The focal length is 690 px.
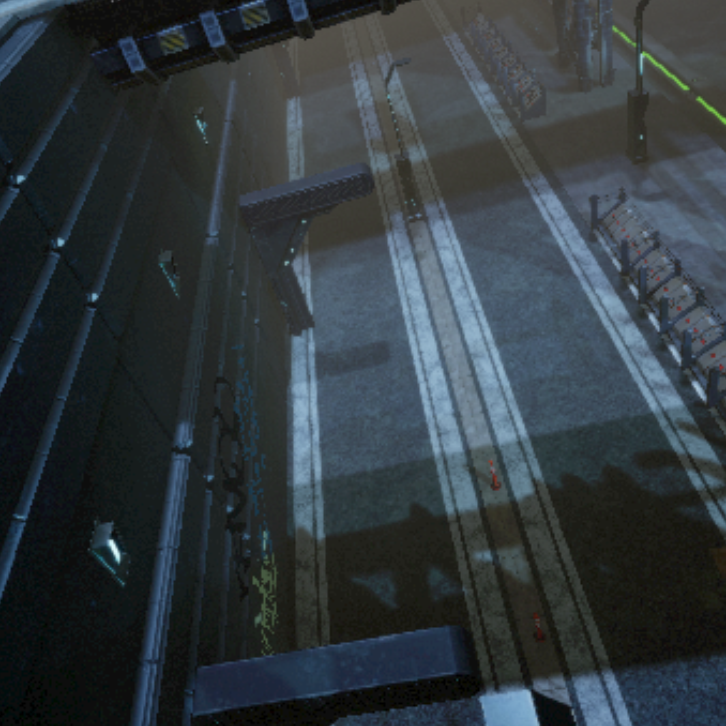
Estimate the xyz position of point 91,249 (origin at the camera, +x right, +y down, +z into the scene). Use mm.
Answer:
(-3658, -1527, 8790)

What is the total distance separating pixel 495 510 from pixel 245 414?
230 inches

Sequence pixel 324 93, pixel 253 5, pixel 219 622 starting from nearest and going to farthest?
pixel 253 5
pixel 219 622
pixel 324 93

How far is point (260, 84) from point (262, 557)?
19.1m

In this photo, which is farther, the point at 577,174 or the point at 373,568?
the point at 577,174

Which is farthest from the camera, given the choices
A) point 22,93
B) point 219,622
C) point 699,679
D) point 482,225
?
point 482,225

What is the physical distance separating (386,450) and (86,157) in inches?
420

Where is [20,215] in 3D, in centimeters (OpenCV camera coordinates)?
(-385, -165, 723)

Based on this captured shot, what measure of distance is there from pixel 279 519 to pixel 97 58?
10493 mm

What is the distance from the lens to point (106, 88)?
33.9 feet

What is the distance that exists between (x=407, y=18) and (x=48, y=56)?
33.7 m

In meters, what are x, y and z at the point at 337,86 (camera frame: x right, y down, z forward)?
(-1.34, -14.09, 33.31)

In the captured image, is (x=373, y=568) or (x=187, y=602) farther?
(x=373, y=568)

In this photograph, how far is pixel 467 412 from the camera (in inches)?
696

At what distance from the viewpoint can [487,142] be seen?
26183mm

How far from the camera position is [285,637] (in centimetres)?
1468

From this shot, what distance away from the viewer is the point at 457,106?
28.8 metres

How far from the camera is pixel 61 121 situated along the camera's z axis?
859 cm

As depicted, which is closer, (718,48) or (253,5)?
(253,5)

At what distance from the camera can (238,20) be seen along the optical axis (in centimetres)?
974

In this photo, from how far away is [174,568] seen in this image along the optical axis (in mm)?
9575

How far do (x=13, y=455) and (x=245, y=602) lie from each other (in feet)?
21.8

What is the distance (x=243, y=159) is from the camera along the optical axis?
1958cm
